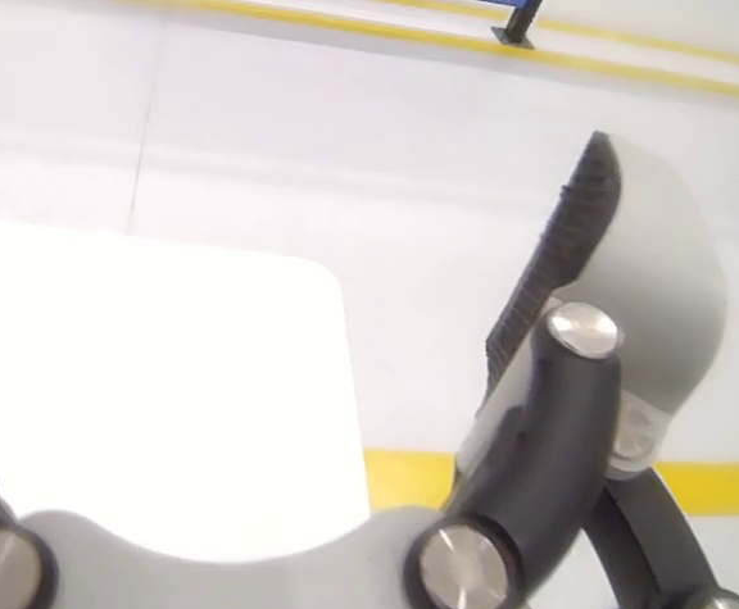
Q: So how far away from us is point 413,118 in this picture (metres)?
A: 1.740 m
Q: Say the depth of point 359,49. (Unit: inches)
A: 73.7 in
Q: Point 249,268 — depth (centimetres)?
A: 47.4 cm
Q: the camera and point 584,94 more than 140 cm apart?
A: yes
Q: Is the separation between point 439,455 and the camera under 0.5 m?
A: no
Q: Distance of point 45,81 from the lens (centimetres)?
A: 138.9 cm
